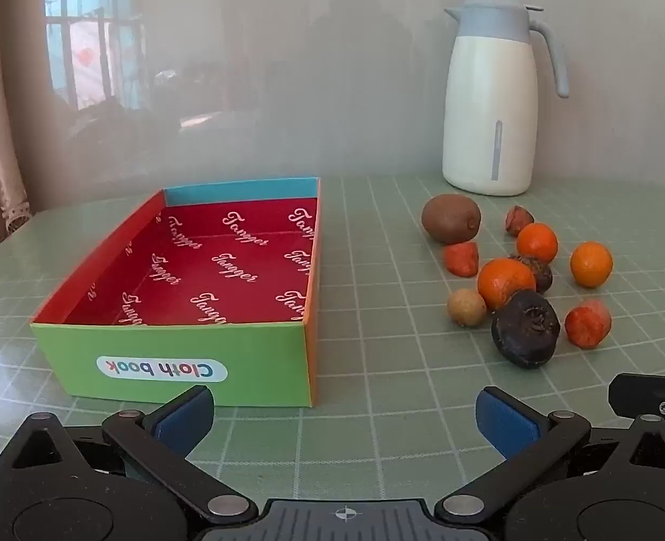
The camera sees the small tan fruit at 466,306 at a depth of 249 mm.
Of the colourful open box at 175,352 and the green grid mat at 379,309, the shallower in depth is the colourful open box.
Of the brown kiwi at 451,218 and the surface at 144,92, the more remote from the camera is the surface at 144,92.
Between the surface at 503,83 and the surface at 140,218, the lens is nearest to the surface at 140,218.
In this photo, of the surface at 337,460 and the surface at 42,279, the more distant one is the surface at 42,279.
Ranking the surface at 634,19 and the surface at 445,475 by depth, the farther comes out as the surface at 634,19.
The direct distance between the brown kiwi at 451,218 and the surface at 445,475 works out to 238 mm.
